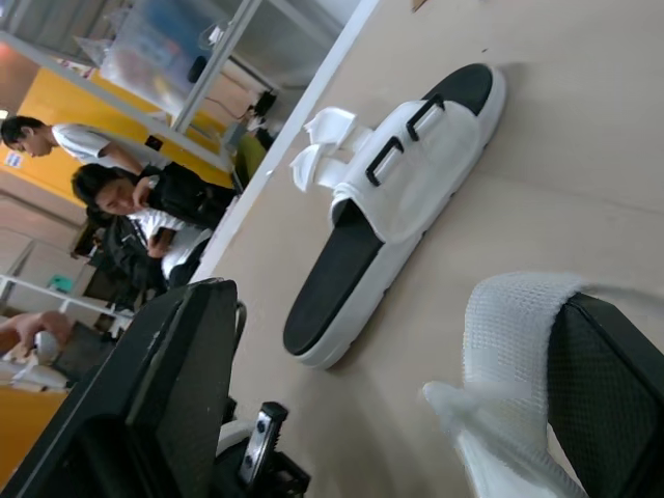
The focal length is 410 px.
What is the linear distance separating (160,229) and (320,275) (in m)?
1.306

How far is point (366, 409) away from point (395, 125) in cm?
19.1

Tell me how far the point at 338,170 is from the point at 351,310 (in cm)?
12.1

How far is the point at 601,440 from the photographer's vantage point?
2.68 inches

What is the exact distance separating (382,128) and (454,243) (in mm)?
97

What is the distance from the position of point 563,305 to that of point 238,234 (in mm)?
613

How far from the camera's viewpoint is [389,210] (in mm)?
270

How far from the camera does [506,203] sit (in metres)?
0.248

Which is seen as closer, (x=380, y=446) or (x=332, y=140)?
(x=380, y=446)

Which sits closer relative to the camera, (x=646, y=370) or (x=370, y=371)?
(x=646, y=370)

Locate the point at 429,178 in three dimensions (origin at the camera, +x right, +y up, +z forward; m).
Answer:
(0.068, 0.049, 0.277)

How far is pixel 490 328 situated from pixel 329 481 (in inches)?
8.22

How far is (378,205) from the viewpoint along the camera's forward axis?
26.4 centimetres

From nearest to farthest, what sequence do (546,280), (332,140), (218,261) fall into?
(546,280)
(332,140)
(218,261)

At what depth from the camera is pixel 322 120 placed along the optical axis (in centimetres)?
36.7

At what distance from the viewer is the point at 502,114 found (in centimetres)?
28.7

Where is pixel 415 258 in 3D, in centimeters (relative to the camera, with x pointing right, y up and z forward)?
(6.1, -0.6, 28.8)

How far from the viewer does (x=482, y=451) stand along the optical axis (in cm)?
8.0

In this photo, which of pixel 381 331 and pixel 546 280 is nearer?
pixel 546 280

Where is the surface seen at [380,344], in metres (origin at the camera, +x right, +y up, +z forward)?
(0.034, -0.064, 0.275)

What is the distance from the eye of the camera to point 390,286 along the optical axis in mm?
295

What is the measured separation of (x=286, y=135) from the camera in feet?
2.335

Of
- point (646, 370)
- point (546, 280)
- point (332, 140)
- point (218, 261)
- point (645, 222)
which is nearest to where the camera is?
point (646, 370)
